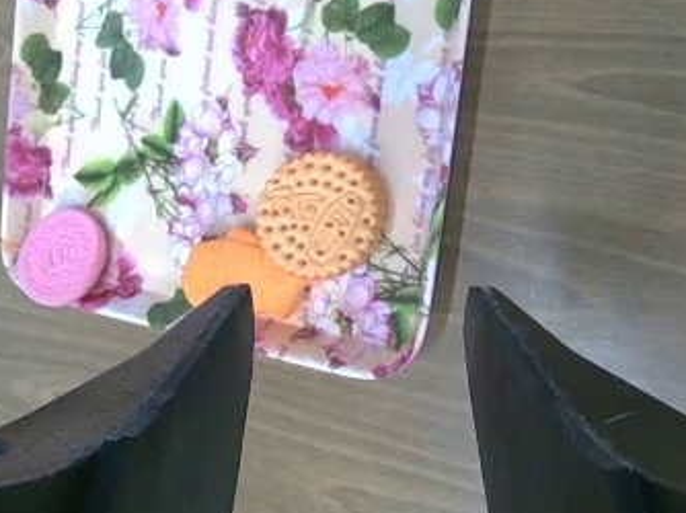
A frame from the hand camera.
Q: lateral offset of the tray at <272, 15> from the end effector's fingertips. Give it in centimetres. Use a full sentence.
The arm's lateral step to align the jaws with the tray at <272, 15> is 3.2 cm left.
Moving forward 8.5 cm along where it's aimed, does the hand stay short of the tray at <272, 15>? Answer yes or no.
Yes
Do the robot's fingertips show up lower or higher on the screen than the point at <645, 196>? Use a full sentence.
In the camera image, the robot's fingertips appear lower than the point at <645, 196>.
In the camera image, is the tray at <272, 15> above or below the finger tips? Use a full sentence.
The tray at <272, 15> appears above the finger tips in the camera image.
